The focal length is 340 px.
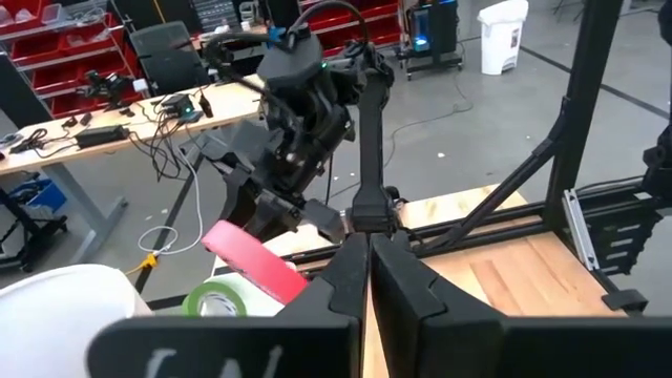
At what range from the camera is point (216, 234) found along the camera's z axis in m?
0.294

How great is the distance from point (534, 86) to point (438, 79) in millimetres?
981

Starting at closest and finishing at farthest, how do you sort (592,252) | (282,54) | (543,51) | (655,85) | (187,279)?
(282,54)
(592,252)
(187,279)
(655,85)
(543,51)

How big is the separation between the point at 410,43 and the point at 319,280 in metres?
4.405

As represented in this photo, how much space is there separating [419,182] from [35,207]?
9.616 ft

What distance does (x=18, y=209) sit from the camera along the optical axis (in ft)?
7.709

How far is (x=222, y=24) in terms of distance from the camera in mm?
3776

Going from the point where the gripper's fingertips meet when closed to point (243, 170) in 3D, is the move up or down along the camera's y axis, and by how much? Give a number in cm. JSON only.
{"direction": "up", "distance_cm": 4.2}

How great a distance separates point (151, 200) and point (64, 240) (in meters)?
0.683

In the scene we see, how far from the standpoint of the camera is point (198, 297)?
62.6 cm

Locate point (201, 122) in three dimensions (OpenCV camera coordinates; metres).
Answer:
(-0.752, -0.382, 1.849)

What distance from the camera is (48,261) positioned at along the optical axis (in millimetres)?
2457

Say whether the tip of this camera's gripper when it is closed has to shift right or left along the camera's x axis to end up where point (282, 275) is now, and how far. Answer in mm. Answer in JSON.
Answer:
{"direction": "left", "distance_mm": 56}

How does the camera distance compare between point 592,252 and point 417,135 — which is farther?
point 417,135

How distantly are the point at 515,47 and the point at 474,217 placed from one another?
3510mm

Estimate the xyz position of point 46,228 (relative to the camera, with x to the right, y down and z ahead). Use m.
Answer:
(-2.254, 0.278, 2.594)

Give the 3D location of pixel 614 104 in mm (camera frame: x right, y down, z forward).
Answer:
(2244, -715, 2733)

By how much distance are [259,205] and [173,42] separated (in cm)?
340.3

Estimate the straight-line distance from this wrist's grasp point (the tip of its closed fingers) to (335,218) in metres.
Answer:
0.222

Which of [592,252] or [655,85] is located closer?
[592,252]

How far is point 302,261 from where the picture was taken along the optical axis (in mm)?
763

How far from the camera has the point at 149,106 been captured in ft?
7.298

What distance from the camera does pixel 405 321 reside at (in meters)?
0.071

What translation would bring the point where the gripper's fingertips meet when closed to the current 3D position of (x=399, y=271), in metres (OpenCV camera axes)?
(0.004, -0.001, -0.031)

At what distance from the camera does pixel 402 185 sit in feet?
7.935

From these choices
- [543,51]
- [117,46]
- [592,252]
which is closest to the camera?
[592,252]

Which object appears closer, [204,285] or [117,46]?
[204,285]
